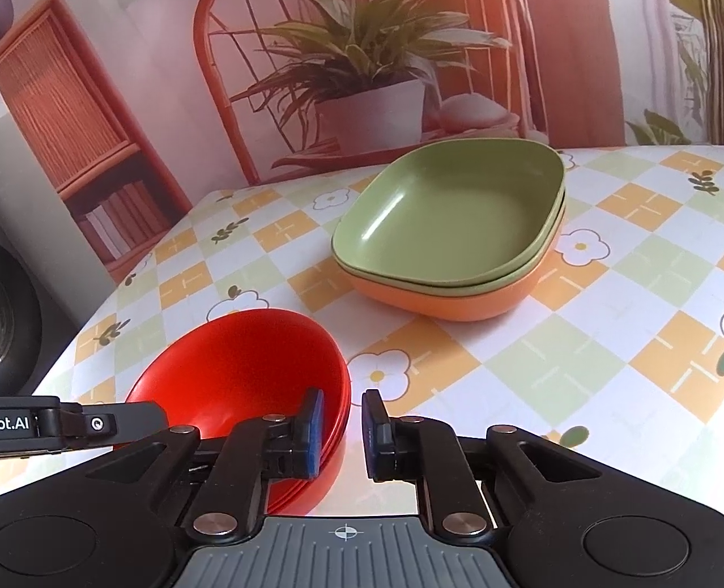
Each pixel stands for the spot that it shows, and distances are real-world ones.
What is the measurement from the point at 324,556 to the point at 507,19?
1.748 feet

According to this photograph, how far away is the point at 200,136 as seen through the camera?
1.792 ft

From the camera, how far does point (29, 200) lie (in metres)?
0.994

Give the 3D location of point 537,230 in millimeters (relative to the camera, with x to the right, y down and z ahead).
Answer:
(109, -39, 244)

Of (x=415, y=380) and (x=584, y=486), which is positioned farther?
(x=415, y=380)

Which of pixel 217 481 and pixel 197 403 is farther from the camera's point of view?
pixel 197 403

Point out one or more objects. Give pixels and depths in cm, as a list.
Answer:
- tabletop (643, 267): 23.2 cm

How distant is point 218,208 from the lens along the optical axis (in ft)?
1.713

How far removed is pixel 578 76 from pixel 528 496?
0.541m

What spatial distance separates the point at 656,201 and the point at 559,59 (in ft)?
0.859

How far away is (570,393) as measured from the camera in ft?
0.621

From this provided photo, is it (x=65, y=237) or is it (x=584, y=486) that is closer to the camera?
(x=584, y=486)

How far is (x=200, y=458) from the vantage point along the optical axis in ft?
0.265

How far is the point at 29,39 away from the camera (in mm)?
392

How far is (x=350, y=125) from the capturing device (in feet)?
1.750

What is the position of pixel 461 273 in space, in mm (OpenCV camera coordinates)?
(60, -13, 252)

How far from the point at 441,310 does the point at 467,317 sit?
0.015 m

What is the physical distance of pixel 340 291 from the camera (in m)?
0.308
